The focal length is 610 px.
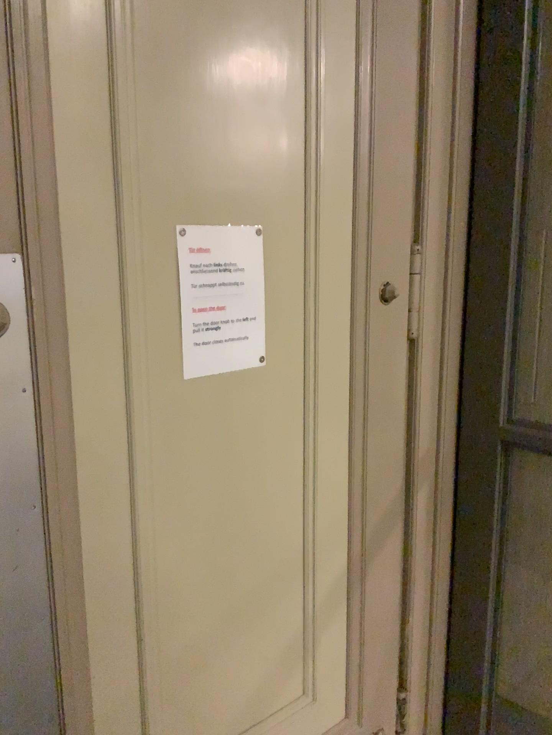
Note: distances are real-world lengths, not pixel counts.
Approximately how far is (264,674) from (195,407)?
70cm

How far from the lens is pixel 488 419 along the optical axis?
169 centimetres

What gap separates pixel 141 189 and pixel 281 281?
0.37m

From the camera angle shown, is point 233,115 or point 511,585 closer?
point 233,115

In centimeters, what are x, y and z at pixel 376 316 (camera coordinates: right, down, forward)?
(25, -11, 152)

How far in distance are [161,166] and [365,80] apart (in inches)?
22.3

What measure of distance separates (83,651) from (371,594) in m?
0.83

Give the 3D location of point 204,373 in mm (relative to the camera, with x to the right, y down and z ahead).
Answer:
(-142, 28, 1223)

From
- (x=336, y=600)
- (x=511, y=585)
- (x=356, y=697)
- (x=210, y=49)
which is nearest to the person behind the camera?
(x=210, y=49)

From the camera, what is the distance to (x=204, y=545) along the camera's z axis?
4.21ft

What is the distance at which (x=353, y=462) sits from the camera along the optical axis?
1506 mm

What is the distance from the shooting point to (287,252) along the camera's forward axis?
1323mm

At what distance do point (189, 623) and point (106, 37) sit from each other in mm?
1122

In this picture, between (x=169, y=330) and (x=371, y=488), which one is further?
(x=371, y=488)

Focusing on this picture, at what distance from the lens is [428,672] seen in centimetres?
189

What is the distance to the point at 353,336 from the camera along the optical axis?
1437 millimetres

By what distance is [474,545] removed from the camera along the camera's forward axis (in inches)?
71.1

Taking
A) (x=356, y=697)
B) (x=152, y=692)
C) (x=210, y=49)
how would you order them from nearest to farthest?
(x=210, y=49) → (x=152, y=692) → (x=356, y=697)

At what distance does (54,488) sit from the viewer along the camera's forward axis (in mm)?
1030

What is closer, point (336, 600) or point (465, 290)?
point (336, 600)

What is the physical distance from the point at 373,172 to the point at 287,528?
867mm

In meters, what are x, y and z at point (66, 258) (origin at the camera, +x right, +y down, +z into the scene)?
(-0.35, -0.17, 1.01)

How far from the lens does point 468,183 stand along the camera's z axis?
5.44 ft
